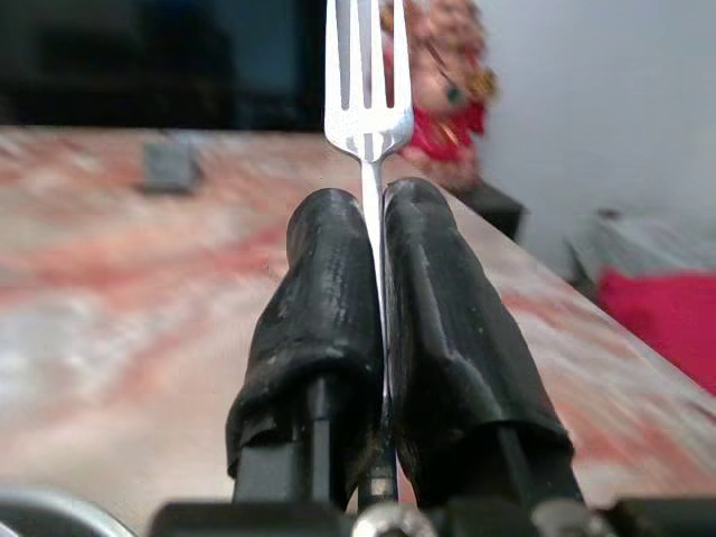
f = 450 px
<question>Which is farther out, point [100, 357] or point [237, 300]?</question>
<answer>point [237, 300]</answer>
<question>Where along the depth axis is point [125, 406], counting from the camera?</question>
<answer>232 mm</answer>
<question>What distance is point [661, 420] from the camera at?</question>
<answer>261 mm</answer>
